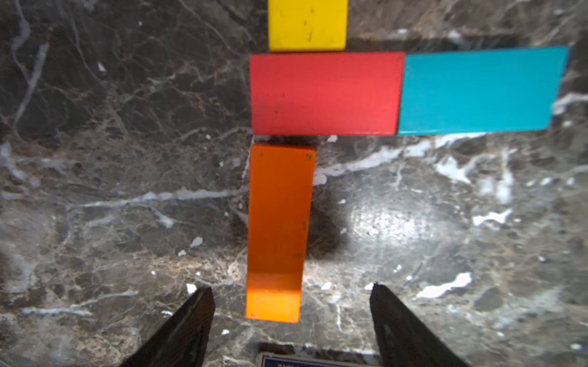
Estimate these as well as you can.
the orange block @ (277, 222) left/right from fingers	left by 0.6 centimetres
sideways alignment to the yellow block @ (307, 25)	right by 0.7 centimetres
EE-frame delta to the red block @ (324, 93)	right by 1.4 centimetres, up by 7.9 centimetres and forward by 2.6 centimetres
lateral move to align with the teal block @ (480, 90)	right by 7.5 centimetres
